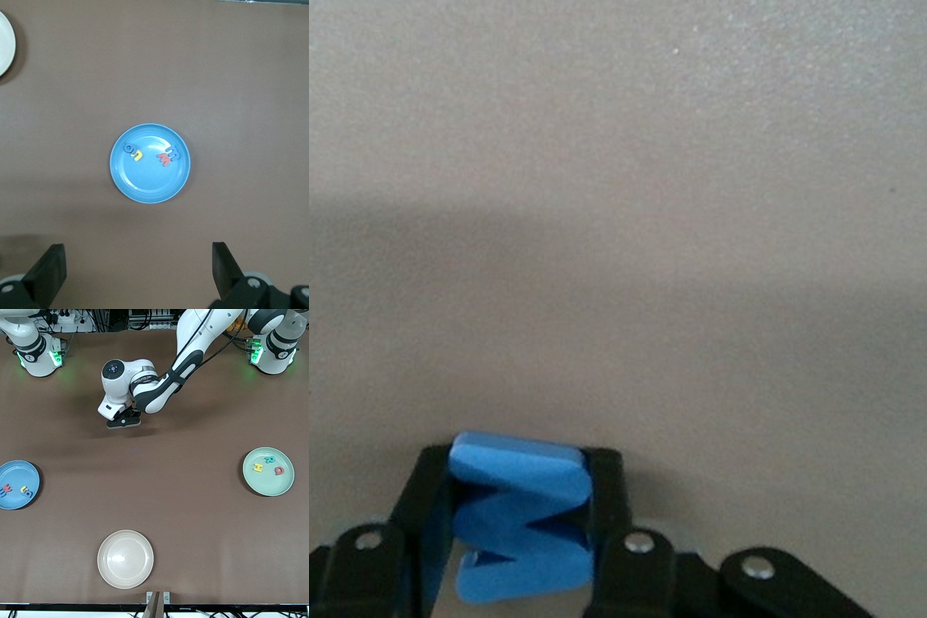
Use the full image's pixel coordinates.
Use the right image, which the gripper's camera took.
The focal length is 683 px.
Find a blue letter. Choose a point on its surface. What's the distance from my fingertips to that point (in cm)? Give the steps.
Where the fingertips would meet: pixel (521, 510), depth: about 16.4 cm
Blue letter: pixel (510, 518), depth: about 14.6 cm
Ahead = object depth - fingertip depth = 14.6 - 16.4 = -1.8 cm
Right of the fingertips: about -0.1 cm
Down from the fingertips: about -0.5 cm
Straight-line distance = sqrt(ahead^2 + right^2 + down^2) = sqrt((-1.8)^2 + (-0.1)^2 + (-0.5)^2) = 1.9 cm
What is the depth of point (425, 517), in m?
0.130
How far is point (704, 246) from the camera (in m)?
0.148
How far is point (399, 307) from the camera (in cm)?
14.9
